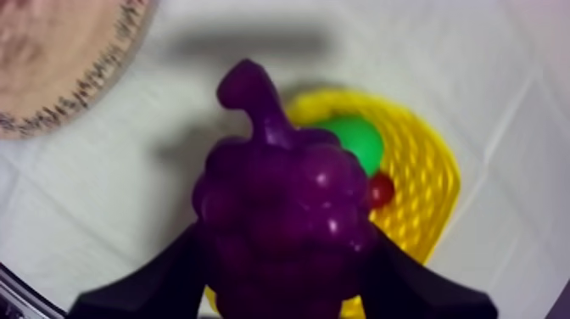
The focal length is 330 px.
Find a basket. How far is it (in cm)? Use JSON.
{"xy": [427, 182], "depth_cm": 29.9}
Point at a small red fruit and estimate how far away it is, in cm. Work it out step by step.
Location: (381, 190)
Edges: (380, 172), (382, 206)
Size in pixels = sqrt((382 - 380)^2 + (206 - 172)^2) = 34 px
Physical size: about 3.4 cm
Distance = focal length * physical size / size in pixels = 330 * 3.4 / 34 = 33.0 cm
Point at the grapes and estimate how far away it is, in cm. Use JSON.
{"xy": [284, 199], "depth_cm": 10.0}
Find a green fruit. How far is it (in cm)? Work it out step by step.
Location: (360, 139)
Edges: (335, 117), (381, 160)
Size in pixels = sqrt((381 - 335)^2 + (160 - 117)^2) = 63 px
Physical size: about 5.6 cm
Distance = focal length * physical size / size in pixels = 330 * 5.6 / 63 = 29.3 cm
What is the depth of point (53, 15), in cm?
24.9
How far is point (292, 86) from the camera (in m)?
0.315
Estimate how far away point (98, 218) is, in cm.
29.3
